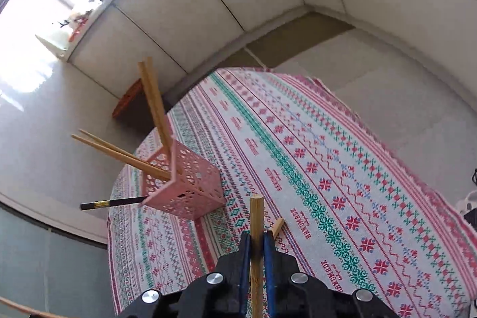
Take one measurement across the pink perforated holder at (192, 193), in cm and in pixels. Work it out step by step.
Real span ≈ 9.2 cm
Opposite edges: (167, 212), (203, 158)
Span in the image = √((203 − 167)² + (212 − 158)²) = 65 px
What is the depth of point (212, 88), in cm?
43.5
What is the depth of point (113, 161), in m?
0.75
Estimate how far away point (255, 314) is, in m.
0.13
